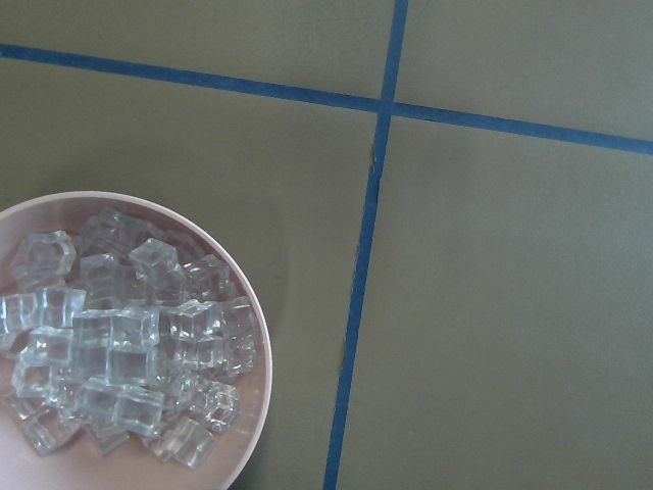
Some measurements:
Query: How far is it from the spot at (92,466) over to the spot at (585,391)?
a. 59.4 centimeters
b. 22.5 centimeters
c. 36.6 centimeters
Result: c
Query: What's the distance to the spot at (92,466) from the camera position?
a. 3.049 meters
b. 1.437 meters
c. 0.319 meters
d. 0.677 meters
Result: c
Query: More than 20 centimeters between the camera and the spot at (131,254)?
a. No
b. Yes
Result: b
